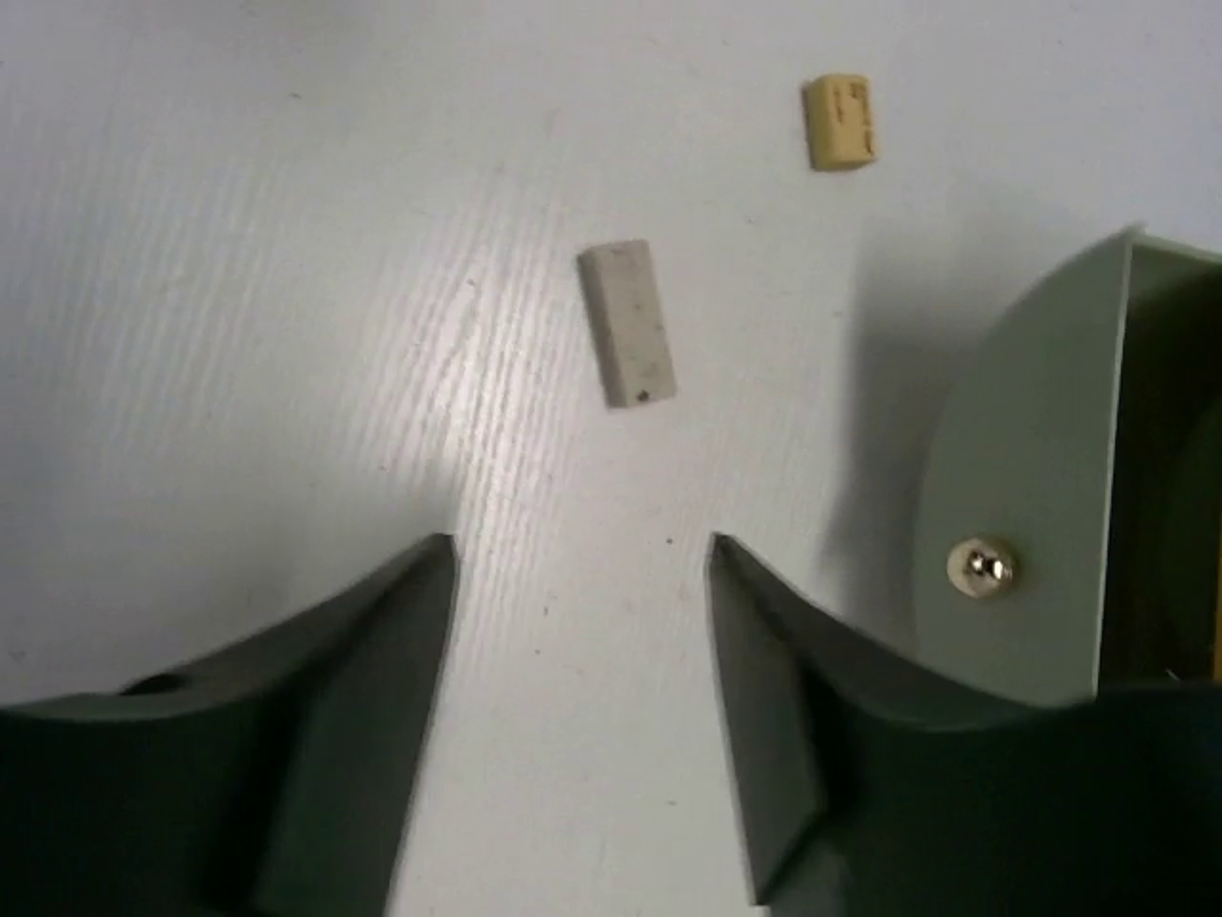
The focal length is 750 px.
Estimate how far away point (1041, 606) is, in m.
0.247
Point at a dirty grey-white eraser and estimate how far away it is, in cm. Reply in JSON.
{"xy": [617, 272], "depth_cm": 25.1}
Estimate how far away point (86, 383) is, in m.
0.197
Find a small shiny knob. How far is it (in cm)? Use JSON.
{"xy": [982, 568], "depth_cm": 25.7}
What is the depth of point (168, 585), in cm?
20.6
